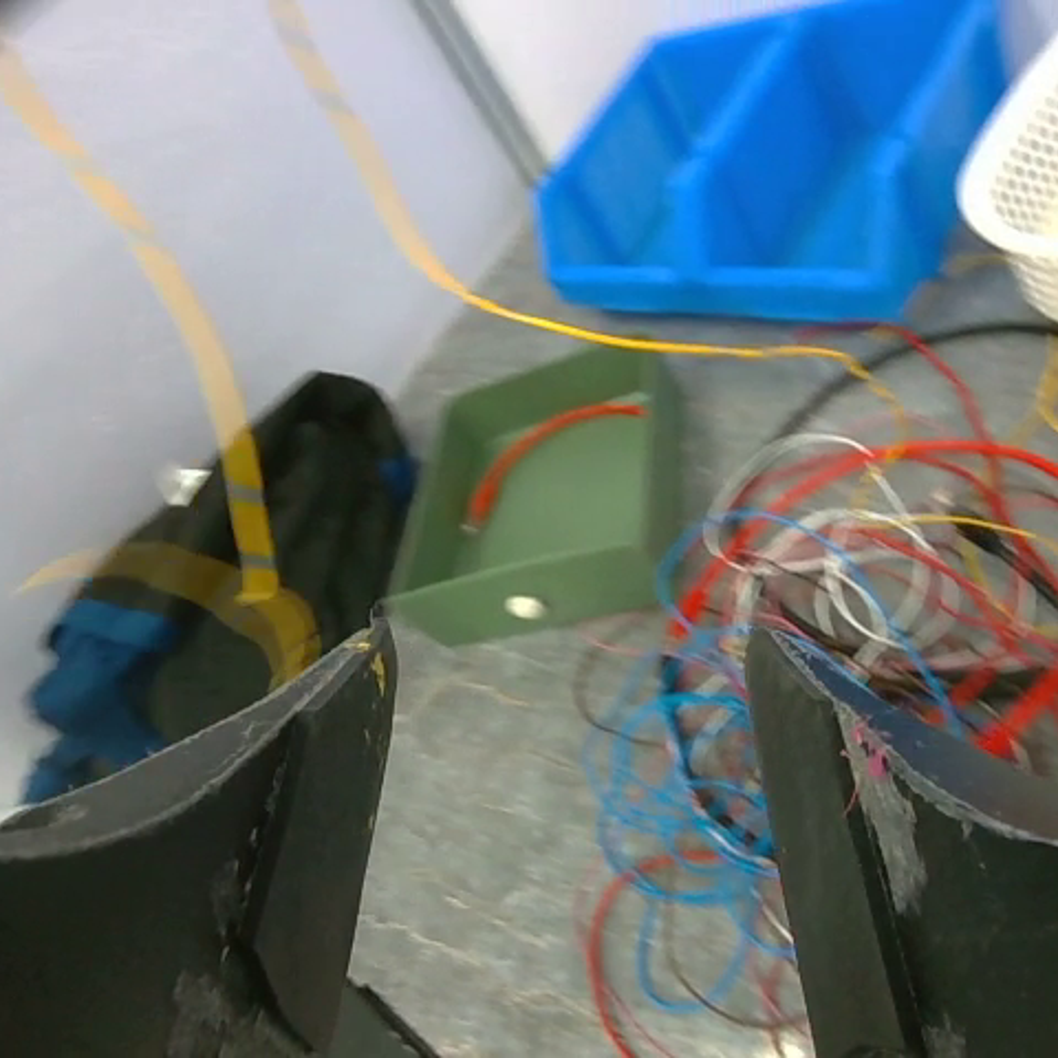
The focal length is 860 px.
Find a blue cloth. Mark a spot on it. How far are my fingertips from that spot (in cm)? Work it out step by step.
Where the fingertips would meet: at (571, 651), depth: about 14.9 cm
Blue cloth: at (109, 649), depth: about 60.7 cm
Ahead = object depth - fingertip depth = 60.7 - 14.9 = 45.8 cm
Right of the fingertips: about -33.4 cm
Down from the fingertips: about 6.3 cm
Distance = sqrt(ahead^2 + right^2 + down^2) = sqrt(45.8^2 + (-33.4)^2 + 6.3^2) = 57.0 cm
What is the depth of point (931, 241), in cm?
56.0
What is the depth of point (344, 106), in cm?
82.1
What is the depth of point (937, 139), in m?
0.535
